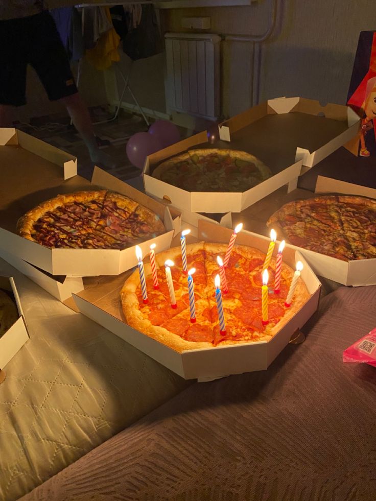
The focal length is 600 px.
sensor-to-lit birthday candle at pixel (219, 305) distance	88 cm
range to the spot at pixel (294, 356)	87 cm
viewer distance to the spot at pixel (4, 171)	138 cm
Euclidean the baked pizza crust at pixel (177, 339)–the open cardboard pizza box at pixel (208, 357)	8 cm
